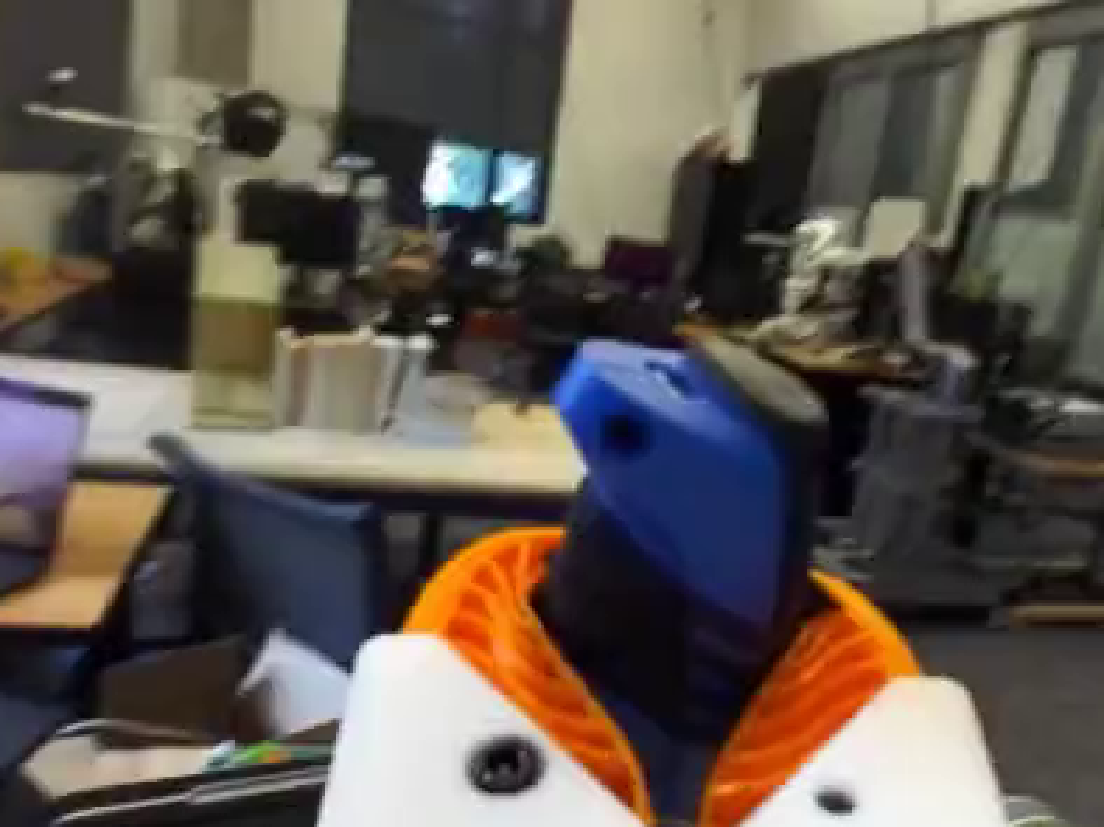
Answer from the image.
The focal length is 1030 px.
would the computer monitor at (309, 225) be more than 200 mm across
yes
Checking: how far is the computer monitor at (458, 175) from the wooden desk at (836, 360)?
3215 mm
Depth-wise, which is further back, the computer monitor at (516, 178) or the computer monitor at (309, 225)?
the computer monitor at (516, 178)
